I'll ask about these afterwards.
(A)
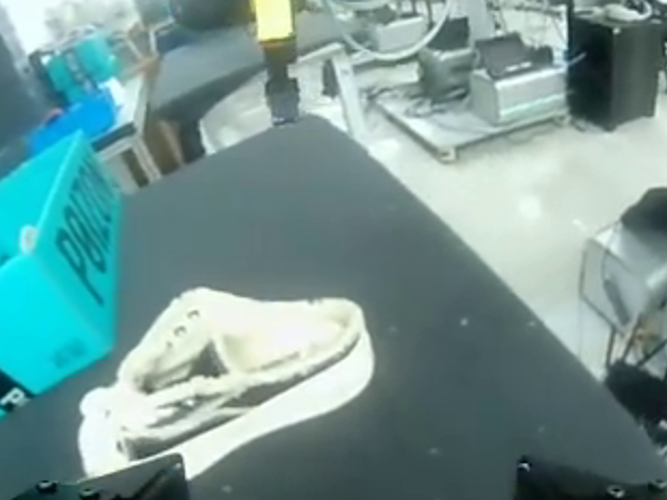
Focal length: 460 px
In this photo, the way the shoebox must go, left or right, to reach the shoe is right.
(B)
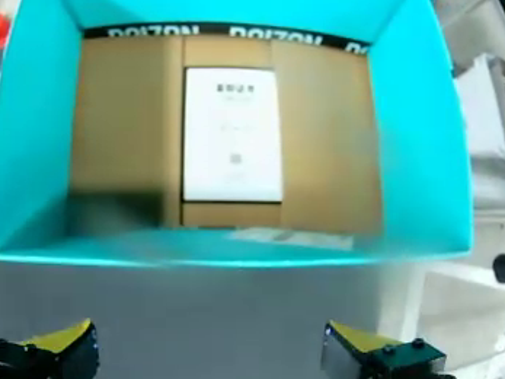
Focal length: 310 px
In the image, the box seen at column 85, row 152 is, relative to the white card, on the left.
